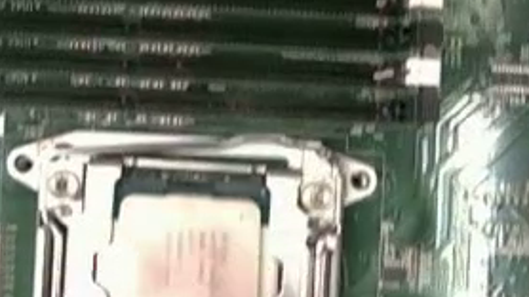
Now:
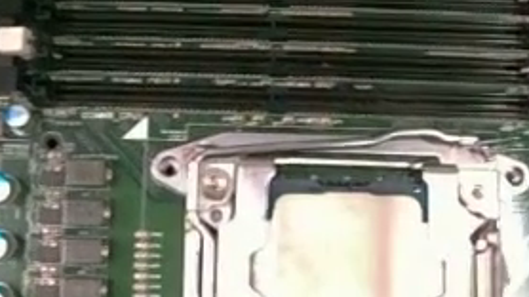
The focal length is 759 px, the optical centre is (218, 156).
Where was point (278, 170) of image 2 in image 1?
[126, 171]
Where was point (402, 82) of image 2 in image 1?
[256, 84]
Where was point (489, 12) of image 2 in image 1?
[347, 14]
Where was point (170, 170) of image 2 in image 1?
[24, 166]
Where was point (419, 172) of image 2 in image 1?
[263, 176]
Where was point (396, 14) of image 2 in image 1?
[253, 15]
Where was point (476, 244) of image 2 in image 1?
[315, 246]
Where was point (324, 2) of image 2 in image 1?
[182, 2]
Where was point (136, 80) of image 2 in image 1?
out of view
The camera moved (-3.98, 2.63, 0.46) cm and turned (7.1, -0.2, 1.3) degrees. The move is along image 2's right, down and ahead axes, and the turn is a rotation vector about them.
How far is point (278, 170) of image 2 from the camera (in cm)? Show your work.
Same point in image 1: (126, 171)
Lens distortion: small
With the camera's turn undone = (126, 171) rotated by (-7.1, 0.2, -1.3) degrees = (129, 268)
Disparity in x = 129 - 278 = -149 px
Pixels from centre = 129 - 218 = -89 px
Depth = (focal length * move right - pixels from centre * move ahead) / disparity = (759 * (-3.98) - (-89) * 0.46) / (-149) = (-3020.82 - (-40.94)) / (-149) = -2979.88 / (-149) = 20.0 cm
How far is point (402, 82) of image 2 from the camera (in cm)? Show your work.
Same point in image 1: (256, 84)
Lens distortion: small
With the camera's turn undone = (256, 84) rotated by (-7.1, 0.2, -1.3) degrees = (258, 177)
Disparity in x = 258 - 402 = -144 px
Pixels from centre = 258 - 218 = 40 px
Depth = (focal length * move right - pixels from centre * move ahead) / disparity = (759 * (-3.98) - 40 * 0.46) / (-144) = (-3020.82 - 18.4) / (-144) = -3039.22 / (-144) = 21.1 cm
